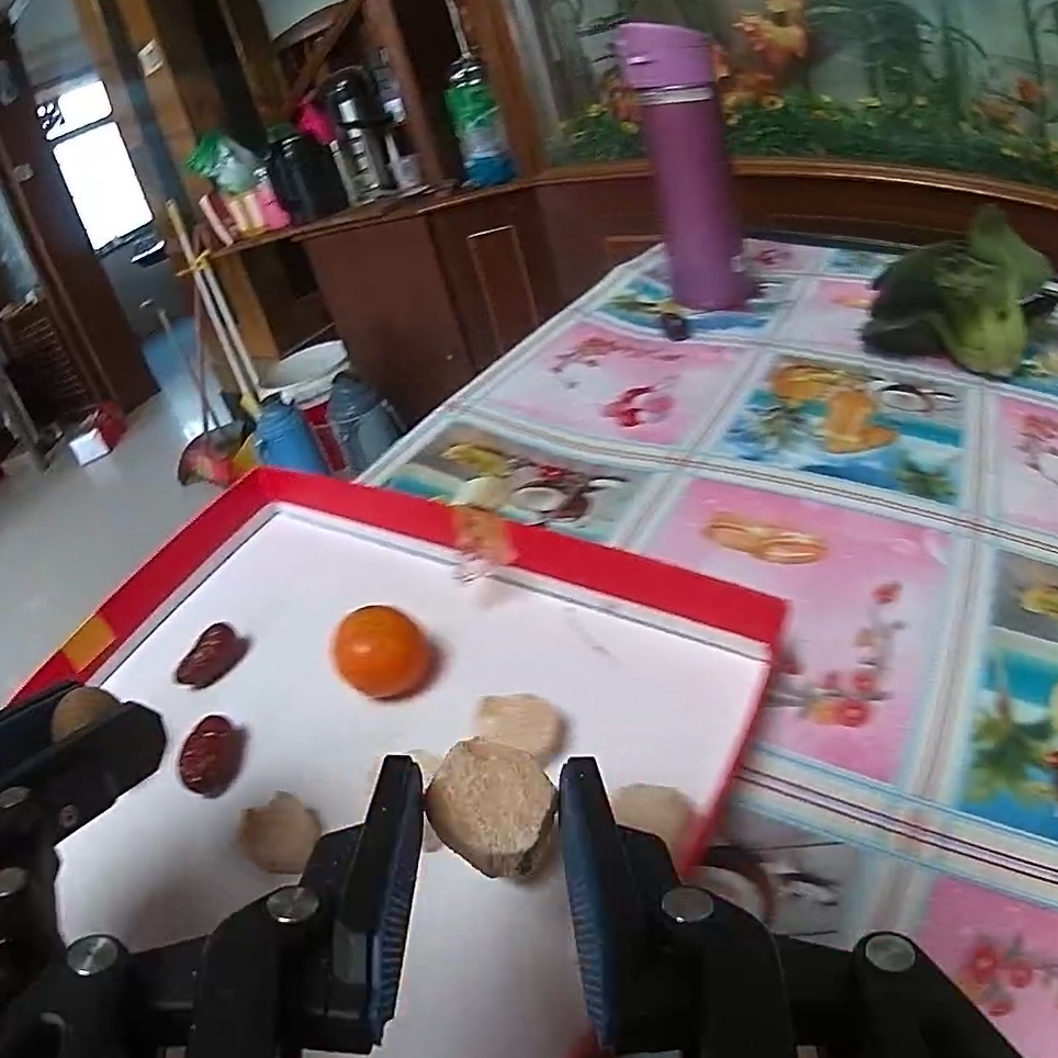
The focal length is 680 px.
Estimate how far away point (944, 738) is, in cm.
17.9
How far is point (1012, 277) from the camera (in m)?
0.27
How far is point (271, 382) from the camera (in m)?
1.89
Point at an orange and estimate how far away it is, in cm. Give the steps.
Location: (384, 657)
Edges: (345, 617), (417, 689)
Apparent size = sqrt((417 - 345)^2 + (689 - 617)^2) = 102 px
True size: about 3.5 cm
Depth = focal length * true size / apparent size = 680 * 3.5 / 102 = 23.3 cm
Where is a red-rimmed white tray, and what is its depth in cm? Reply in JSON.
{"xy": [652, 657], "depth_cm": 23.1}
